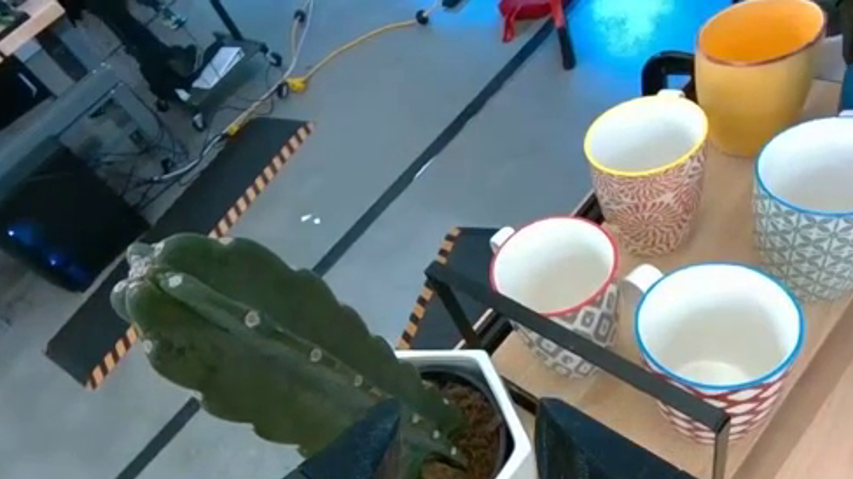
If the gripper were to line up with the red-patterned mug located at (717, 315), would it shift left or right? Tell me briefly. Confirmed: right.
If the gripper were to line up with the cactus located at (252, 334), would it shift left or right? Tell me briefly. Confirmed: left.
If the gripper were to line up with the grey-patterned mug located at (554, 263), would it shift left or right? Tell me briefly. Confirmed: right.
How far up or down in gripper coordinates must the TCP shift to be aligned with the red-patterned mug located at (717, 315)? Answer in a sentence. In the gripper's own frame, the vertical correction needed to align with the red-patterned mug located at (717, 315) is 2.3 inches down.
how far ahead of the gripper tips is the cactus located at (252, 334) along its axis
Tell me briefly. Something like 3.7 inches.
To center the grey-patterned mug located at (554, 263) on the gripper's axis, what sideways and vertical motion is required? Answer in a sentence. Go 3.5 inches to the right and 1.7 inches down.
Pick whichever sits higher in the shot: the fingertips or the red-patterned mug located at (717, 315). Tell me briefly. In the shot, the red-patterned mug located at (717, 315) appears higher than the fingertips.
